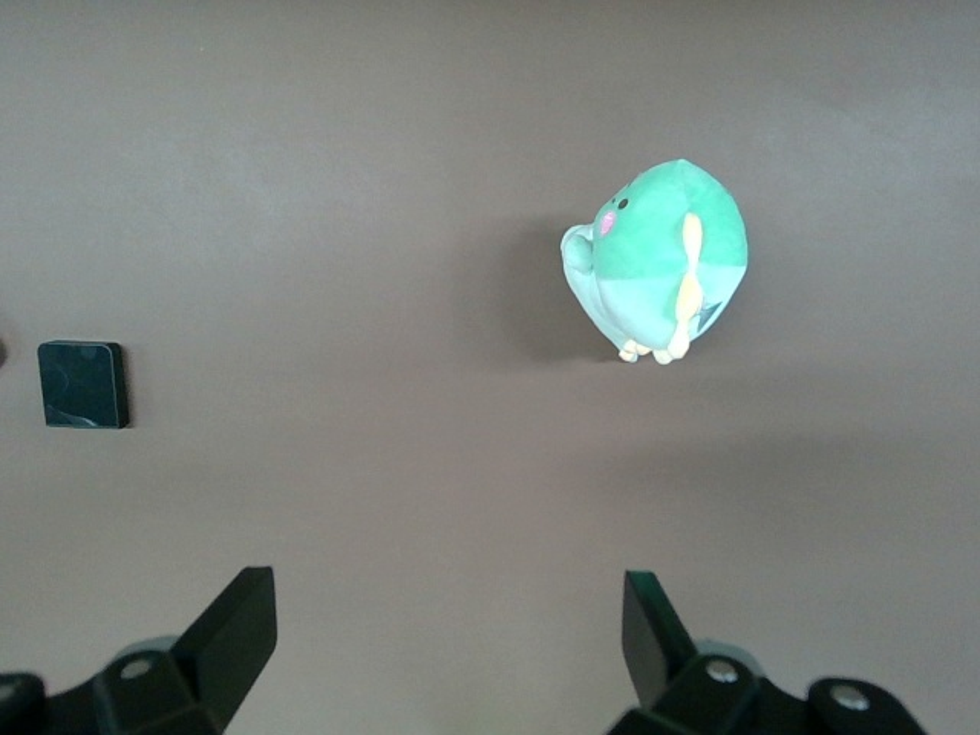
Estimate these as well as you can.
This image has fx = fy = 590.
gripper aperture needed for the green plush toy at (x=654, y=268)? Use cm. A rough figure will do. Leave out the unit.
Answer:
11
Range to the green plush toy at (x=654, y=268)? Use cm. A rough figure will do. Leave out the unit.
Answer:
38
